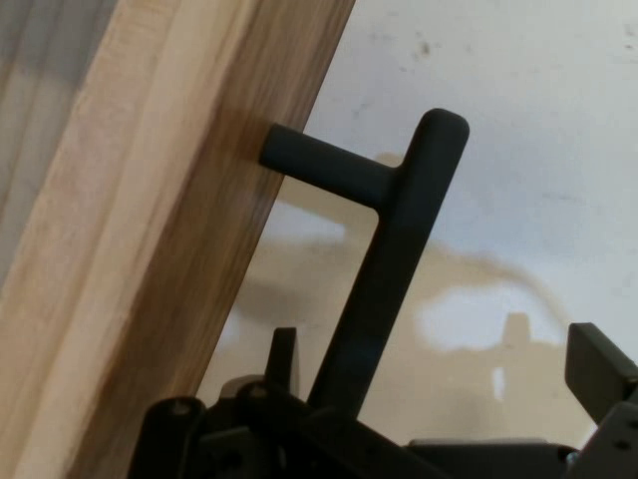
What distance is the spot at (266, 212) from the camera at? About 9 in.
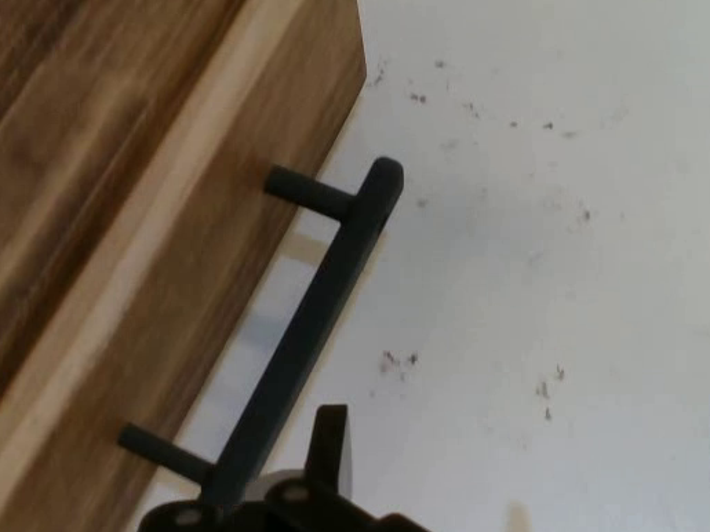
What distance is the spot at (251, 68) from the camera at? About 13 in.
